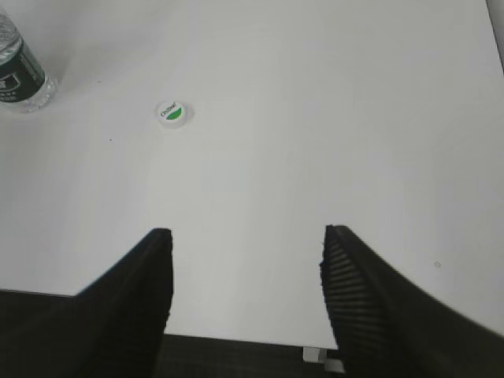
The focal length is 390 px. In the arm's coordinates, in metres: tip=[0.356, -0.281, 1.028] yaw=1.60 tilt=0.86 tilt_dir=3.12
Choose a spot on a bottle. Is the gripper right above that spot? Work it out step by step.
Bottle: at (27, 88)
Spot straight below the gripper: (227, 321)
Error right in the picture ≈ -0.209 m
Error up in the picture ≈ 0.222 m
Picture right, in the arm's axes = (cos(yaw), sin(yaw)) = (cos(1.60), sin(1.60)) = (-0.029, 1.000)
Picture up, in the arm's axes = (-sin(yaw), cos(yaw)) = (-1.000, -0.029)
Move = error right × picture right + error up × picture up = -0.209 × (-0.029, 1.000) + 0.222 × (-1.000, -0.029) = (-0.216, -0.215) m
Target = tip + move = (0.356, -0.281) + (-0.216, -0.215) = (0.140, -0.496) m
Length of the move = √((-0.216)² + (-0.215)²) = 0.305 m
Lined up (within 0.02 m)? 0.305 ≥ 0.02, so no
